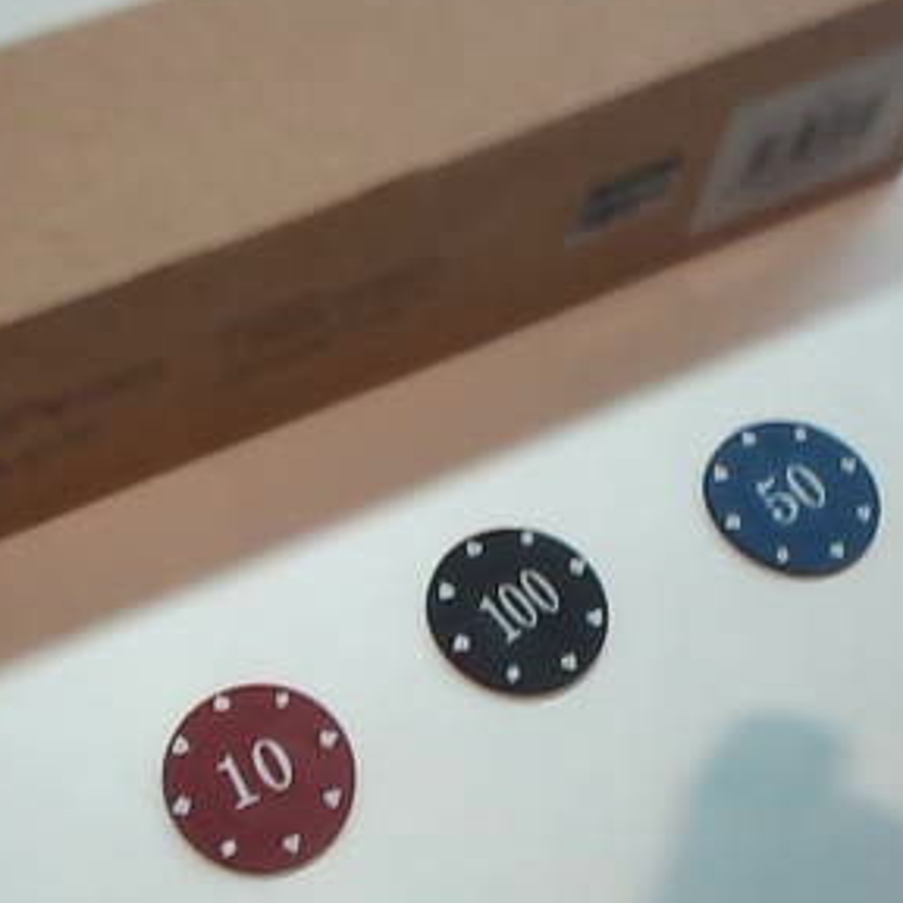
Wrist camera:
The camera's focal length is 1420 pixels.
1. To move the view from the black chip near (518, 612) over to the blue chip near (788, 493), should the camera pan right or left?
right
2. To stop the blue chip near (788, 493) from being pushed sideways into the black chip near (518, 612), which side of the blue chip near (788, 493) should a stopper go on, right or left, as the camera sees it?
left
